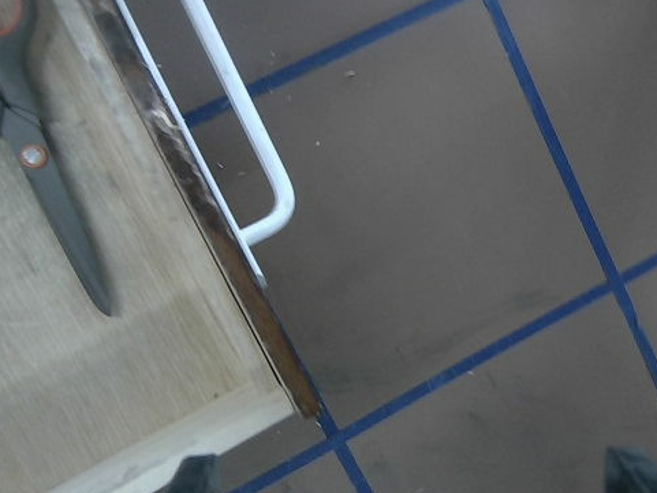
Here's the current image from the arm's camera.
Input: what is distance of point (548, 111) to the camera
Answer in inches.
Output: The depth is 18.9 inches.
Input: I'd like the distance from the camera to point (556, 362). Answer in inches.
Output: The depth is 19.5 inches.
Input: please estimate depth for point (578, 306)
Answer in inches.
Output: Maybe 19.4 inches.
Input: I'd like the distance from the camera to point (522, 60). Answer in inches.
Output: Its depth is about 18.7 inches.
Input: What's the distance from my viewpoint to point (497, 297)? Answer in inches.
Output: About 19.1 inches.
